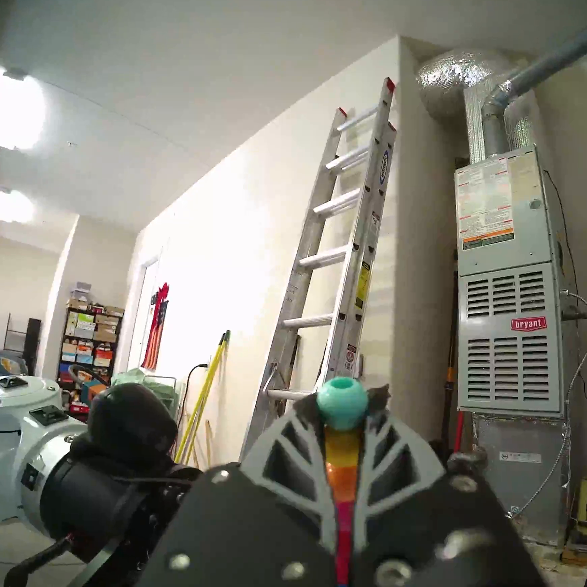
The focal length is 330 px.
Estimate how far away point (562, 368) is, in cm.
97.5
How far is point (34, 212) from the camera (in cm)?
389.3
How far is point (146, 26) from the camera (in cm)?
163.5
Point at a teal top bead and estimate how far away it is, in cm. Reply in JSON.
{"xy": [340, 399], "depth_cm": 9.7}
